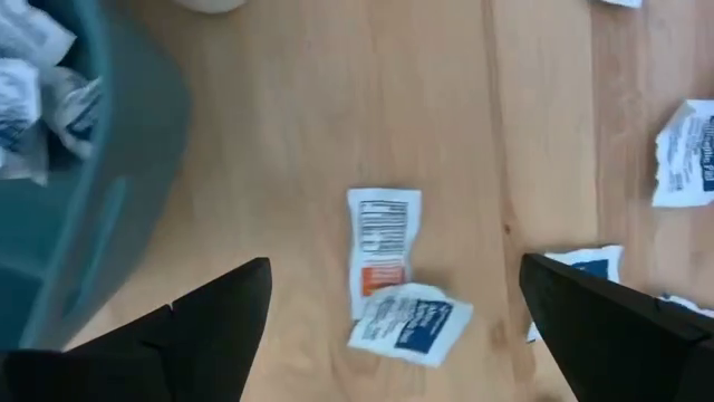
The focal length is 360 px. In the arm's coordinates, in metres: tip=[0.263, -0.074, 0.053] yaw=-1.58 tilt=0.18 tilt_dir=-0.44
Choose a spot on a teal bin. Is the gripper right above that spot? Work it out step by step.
Teal bin: pixel (78, 222)
Spot straight below the gripper: (373, 222)
Offset right in the picture: about -0.079 m
Offset up in the picture: about 0.018 m
Picture right, in the arm's axes = (cos(yaw), sin(yaw)) = (cos(-1.58), sin(-1.58)) = (-0.009, -1.000)
Picture up, in the arm's axes = (-sin(yaw), cos(yaw)) = (1.000, -0.009)
Move = offset right * picture right + offset up * picture up = -0.079 * (-0.009, -1.000) + 0.018 * (1.000, -0.009) = (0.019, 0.079) m
New position = tip + move = (0.263, -0.074) + (0.019, 0.079) = (0.282, 0.005) m
Distance to move = sqrt(0.019^2 + 0.079^2) = 0.081 m
Lined up (within 0.02 m)? 0.081 >= 0.02, so no
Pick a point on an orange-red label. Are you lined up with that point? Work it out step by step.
Orange-red label: pixel (380, 277)
Spot straight below the gripper: (373, 222)
Offset right in the picture: about 0.004 m
Offset up in the picture: about -0.028 m
Picture right, in the arm's axes = (cos(yaw), sin(yaw)) = (cos(-1.58), sin(-1.58)) = (-0.009, -1.000)
Picture up, in the arm's axes = (-sin(yaw), cos(yaw)) = (1.000, -0.009)
Move = offset right * picture right + offset up * picture up = 0.004 * (-0.009, -1.000) + (-0.028) * (1.000, -0.009) = (-0.028, -0.004) m
New position = tip + move = (0.263, -0.074) + (-0.028, -0.004) = (0.235, -0.078) m
Distance to move = sqrt((-0.028)^2 + (-0.004)^2) = 0.028 m
Lined up (within 0.02 m)? 0.028 >= 0.02, so no
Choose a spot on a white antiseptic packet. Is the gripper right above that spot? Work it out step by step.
White antiseptic packet: pixel (685, 139)
Spot straight below the gripper: (373, 222)
Offset right in the picture: about 0.142 m
Offset up in the picture: about 0.038 m
Picture right, in the arm's axes = (cos(yaw), sin(yaw)) = (cos(-1.58), sin(-1.58)) = (-0.009, -1.000)
Picture up, in the arm's axes = (-sin(yaw), cos(yaw)) = (1.000, -0.009)
Move = offset right * picture right + offset up * picture up = 0.142 * (-0.009, -1.000) + 0.038 * (1.000, -0.009) = (0.037, -0.142) m
New position = tip + move = (0.263, -0.074) + (0.037, -0.142) = (0.300, -0.216) m
Distance to move = sqrt(0.037^2 + (-0.142)^2) = 0.147 m
Lined up (within 0.02 m)? 0.147 >= 0.02, so no
